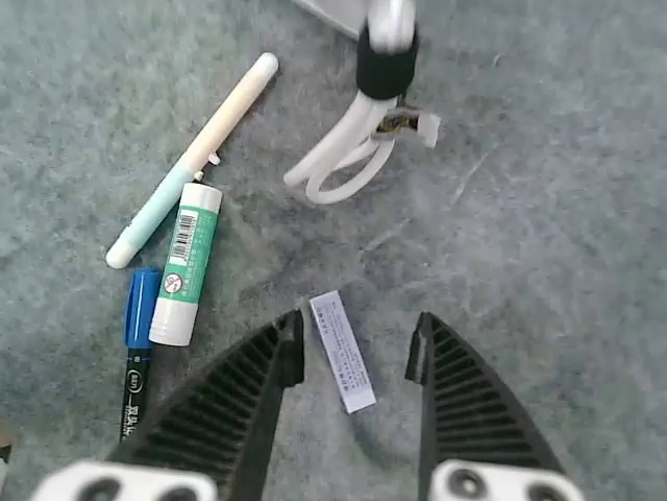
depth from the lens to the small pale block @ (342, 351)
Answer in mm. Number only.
251
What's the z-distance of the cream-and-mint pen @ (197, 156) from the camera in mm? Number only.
264
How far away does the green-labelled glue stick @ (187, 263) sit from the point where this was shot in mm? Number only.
243
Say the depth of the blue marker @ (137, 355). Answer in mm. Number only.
240
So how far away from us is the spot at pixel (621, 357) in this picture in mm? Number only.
261
